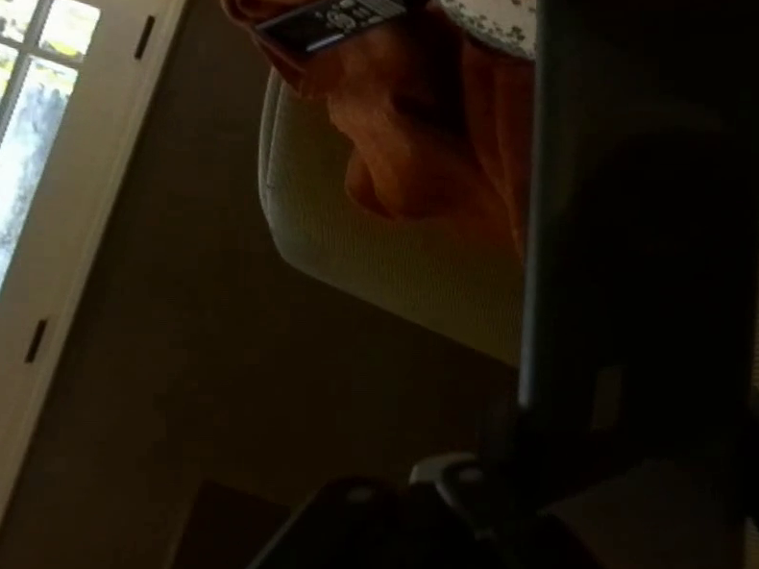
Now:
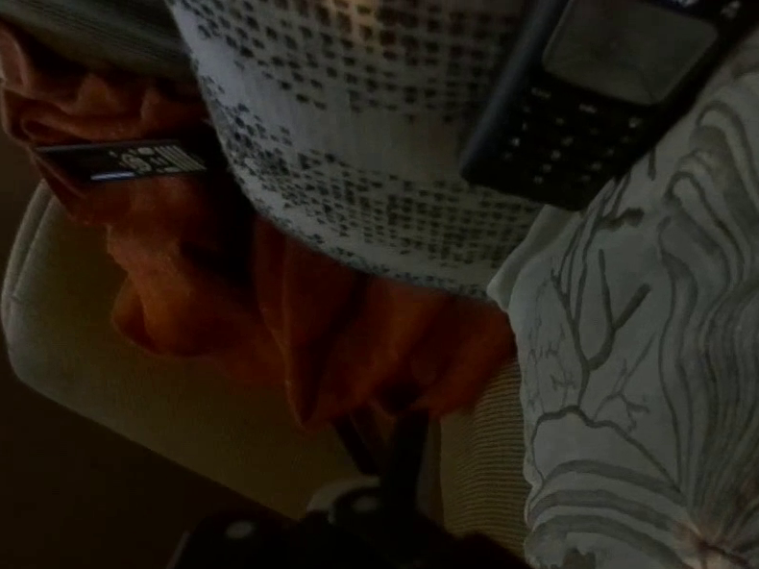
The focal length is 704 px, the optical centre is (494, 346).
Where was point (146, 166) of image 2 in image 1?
[351, 22]
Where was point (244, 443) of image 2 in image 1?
[483, 303]
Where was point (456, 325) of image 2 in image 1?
hidden
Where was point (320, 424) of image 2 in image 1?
hidden
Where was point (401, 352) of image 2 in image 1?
hidden
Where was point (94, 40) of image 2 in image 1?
out of view
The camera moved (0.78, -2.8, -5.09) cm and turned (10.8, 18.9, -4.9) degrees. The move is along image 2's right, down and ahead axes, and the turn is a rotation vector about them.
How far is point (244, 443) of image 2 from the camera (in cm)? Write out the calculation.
Match in image 1: (483, 303)
Lens distortion: small
Without the rotation = (483, 303) rotated by (-10.8, -18.9, 4.9) degrees = (237, 427)
Parallax in y = 427 − 443 = -16 px
Pixels from centre = 427 − 346 = 81 px
Depth = (focal length × move down − pixels from centre × move ahead) ÷ parallax = (704 × (-2.8) − 81 × (-5.09)) ÷ (-16) = (-1971.2 − (-412.29)) ÷ (-16) = -1558.91 ÷ (-16) = 97.4 cm
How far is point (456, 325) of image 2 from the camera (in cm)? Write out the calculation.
Match in image 1: hidden, so can't triangulate
Depth by eye ≈ 68.6 cm
